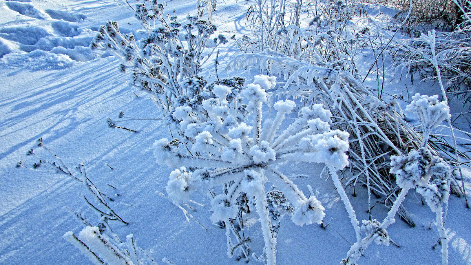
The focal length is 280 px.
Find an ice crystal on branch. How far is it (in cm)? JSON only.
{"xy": [429, 112], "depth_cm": 31.4}
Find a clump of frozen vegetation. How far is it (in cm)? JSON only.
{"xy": [251, 158], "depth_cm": 33.8}
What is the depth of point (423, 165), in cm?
27.9
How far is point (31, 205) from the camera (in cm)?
49.9
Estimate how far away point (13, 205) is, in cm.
50.0
